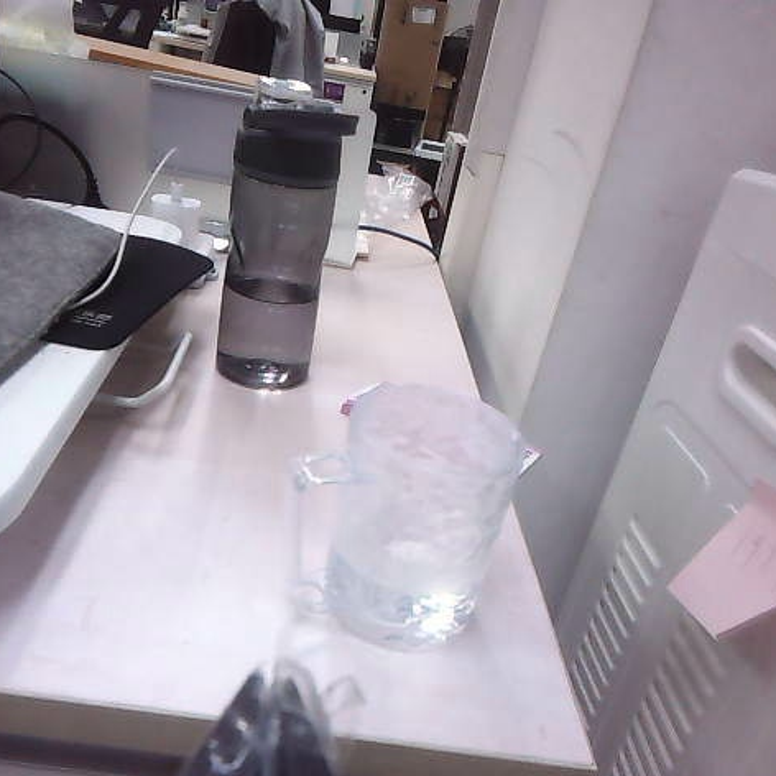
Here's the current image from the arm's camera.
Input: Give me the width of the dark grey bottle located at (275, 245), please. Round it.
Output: 7cm
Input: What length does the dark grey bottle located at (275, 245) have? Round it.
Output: 20cm
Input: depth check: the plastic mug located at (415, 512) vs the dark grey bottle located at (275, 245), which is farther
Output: the dark grey bottle
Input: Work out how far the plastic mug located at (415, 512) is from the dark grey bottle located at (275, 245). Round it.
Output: 23cm
